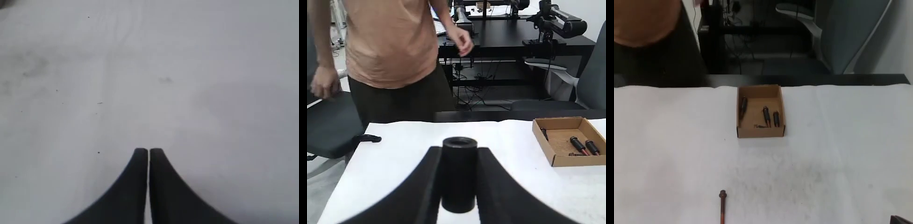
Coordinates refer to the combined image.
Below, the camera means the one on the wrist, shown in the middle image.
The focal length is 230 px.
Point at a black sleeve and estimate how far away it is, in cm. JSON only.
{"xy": [459, 173], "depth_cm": 10.8}
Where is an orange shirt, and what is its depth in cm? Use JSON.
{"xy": [391, 42], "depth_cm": 72.4}
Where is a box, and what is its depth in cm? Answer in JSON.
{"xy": [575, 160], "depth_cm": 56.9}
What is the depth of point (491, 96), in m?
2.295
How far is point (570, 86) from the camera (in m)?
1.731
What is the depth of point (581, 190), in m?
0.519
